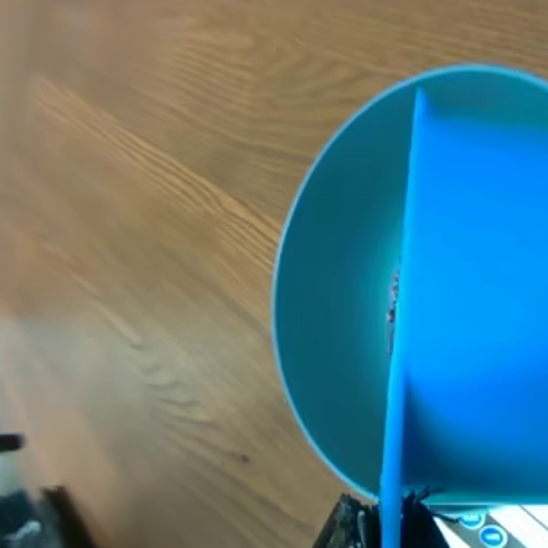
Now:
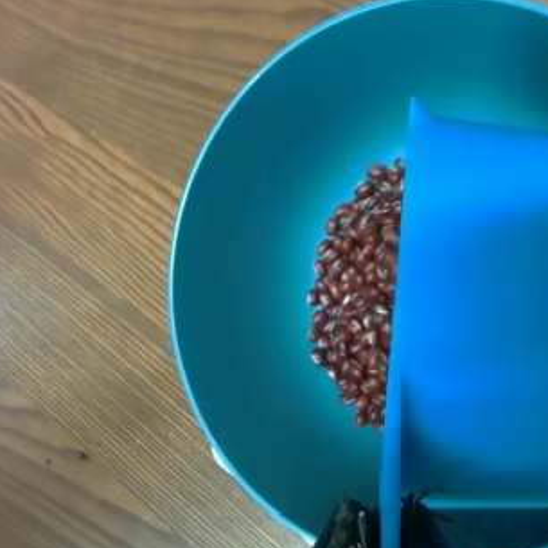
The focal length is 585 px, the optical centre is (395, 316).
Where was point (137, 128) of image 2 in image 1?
[282, 200]
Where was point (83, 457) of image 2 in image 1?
[245, 460]
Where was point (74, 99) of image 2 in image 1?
[242, 184]
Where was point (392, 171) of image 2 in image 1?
hidden
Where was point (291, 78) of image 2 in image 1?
[351, 148]
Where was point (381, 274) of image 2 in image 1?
hidden
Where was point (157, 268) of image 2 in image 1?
hidden
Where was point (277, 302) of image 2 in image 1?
[361, 320]
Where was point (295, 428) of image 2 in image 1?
[368, 416]
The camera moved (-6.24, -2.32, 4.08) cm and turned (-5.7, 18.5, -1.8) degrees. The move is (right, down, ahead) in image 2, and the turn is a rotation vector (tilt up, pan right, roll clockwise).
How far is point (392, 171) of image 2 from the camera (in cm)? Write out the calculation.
In image 1: hidden, so can't triangulate
Depth ≈ 23.0 cm
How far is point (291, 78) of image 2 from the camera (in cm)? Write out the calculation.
In image 1: (351, 148)
Lens distortion: small
Corrected for the turn = (351, 148) rotated by (5.7, -18.5, 1.8) degrees = (151, 61)
Parallax in x = 151 - 291 = -140 px
Pixels from centre = 151 - 395 = -244 px
Depth = (focal length · move right - pixels from centre · move ahead) / parallax = (585 · (-6.24) - (-244) · 4.08) / (-140) = (-3650.4 - (-995.52)) / (-140) = -2654.88 / (-140) = 19.0 cm
